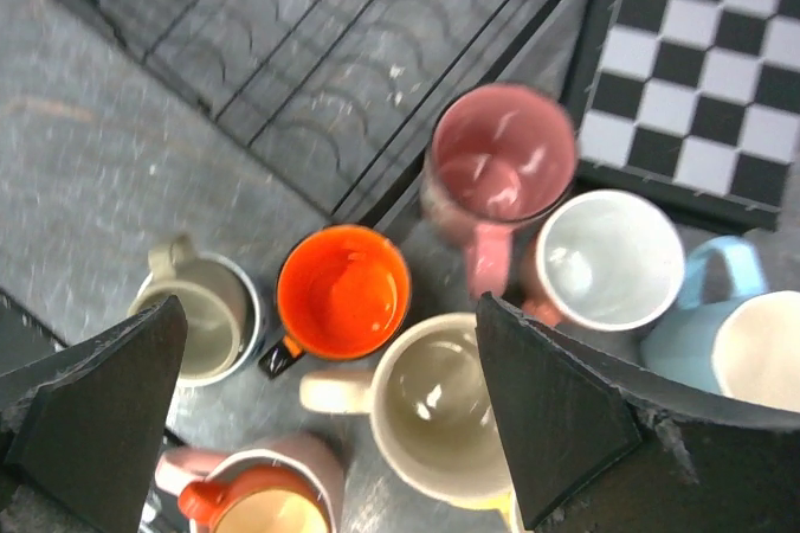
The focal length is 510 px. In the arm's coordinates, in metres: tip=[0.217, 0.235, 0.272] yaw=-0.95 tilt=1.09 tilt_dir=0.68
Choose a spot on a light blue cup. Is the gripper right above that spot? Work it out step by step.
Light blue cup: at (748, 333)
Going straight down, the gripper lands at: (368, 337)
Error right in the image ≈ 0.211 m
Error up in the image ≈ -0.002 m
Image right, in the arm's axes = (cos(yaw), sin(yaw)) = (cos(-0.95), sin(-0.95)) = (0.582, -0.813)
Image up, in the arm's axes = (-sin(yaw), cos(yaw)) = (0.813, 0.582)
Move = error right · image right + error up · image up = 0.211 · (0.582, -0.813) + (-0.002) · (0.813, 0.582) = (0.121, -0.173) m
Goal = tip + move = (0.217, 0.235) + (0.121, -0.173) = (0.338, 0.062) m
Length of the move = √(0.121² + (-0.173)²) = 0.211 m
Lined up (within 0.02 m)? 0.211 ≥ 0.02, so no
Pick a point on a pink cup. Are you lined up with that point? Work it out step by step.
Pink cup: at (498, 160)
Going straight down, the gripper lands at: (368, 337)
Error right in the image ≈ 0.105 m
Error up in the image ≈ 0.138 m
Image right, in the arm's axes = (cos(yaw), sin(yaw)) = (cos(-0.95), sin(-0.95)) = (0.582, -0.813)
Image up, in the arm's axes = (-sin(yaw), cos(yaw)) = (0.813, 0.582)
Move = error right · image right + error up · image up = 0.105 · (0.582, -0.813) + 0.138 · (0.813, 0.582) = (0.173, -0.005) m
Goal = tip + move = (0.217, 0.235) + (0.173, -0.005) = (0.390, 0.230) m
Length of the move = √(0.173² + (-0.005)²) = 0.173 m
Lined up (within 0.02 m)? 0.173 ≥ 0.02, so no
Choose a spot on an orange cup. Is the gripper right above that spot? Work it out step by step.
Orange cup: at (344, 290)
Going straight down, the gripper lands at: (368, 337)
Error right in the image ≈ -0.018 m
Error up in the image ≈ 0.036 m
Image right, in the arm's axes = (cos(yaw), sin(yaw)) = (cos(-0.95), sin(-0.95)) = (0.582, -0.813)
Image up, in the arm's axes = (-sin(yaw), cos(yaw)) = (0.813, 0.582)
Move = error right · image right + error up · image up = -0.018 · (0.582, -0.813) + 0.036 · (0.813, 0.582) = (0.019, 0.036) m
Goal = tip + move = (0.217, 0.235) + (0.019, 0.036) = (0.236, 0.271) m
Length of the move = √(0.019² + 0.036²) = 0.041 m
Lined up (within 0.02 m)? 0.041 ≥ 0.02, so no
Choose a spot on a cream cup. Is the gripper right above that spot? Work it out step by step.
Cream cup: at (433, 397)
Going straight down, the gripper lands at: (368, 337)
Error right in the image ≈ 0.041 m
Error up in the image ≈ -0.038 m
Image right, in the arm's axes = (cos(yaw), sin(yaw)) = (cos(-0.95), sin(-0.95)) = (0.582, -0.813)
Image up, in the arm's axes = (-sin(yaw), cos(yaw)) = (0.813, 0.582)
Move = error right · image right + error up · image up = 0.041 · (0.582, -0.813) + (-0.038) · (0.813, 0.582) = (-0.007, -0.055) m
Goal = tip + move = (0.217, 0.235) + (-0.007, -0.055) = (0.210, 0.180) m
Length of the move = √((-0.007)² + (-0.055)²) = 0.055 m
Lined up (within 0.02 m)? 0.055 ≥ 0.02, so no
